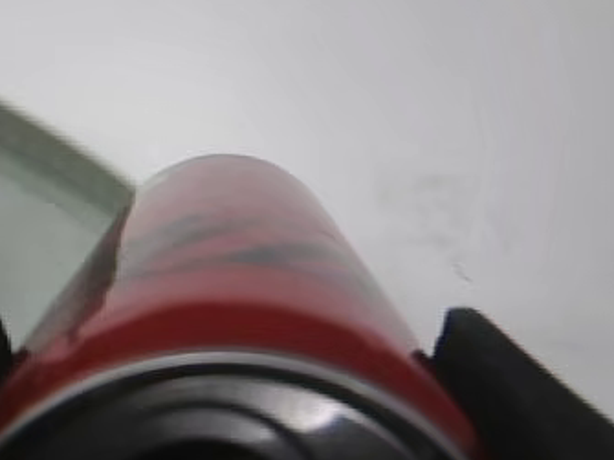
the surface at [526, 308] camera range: 41.0cm
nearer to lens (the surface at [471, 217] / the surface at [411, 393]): the surface at [411, 393]
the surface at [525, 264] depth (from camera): 41.3cm
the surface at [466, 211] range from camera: 41.5cm
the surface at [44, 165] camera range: 41.0cm
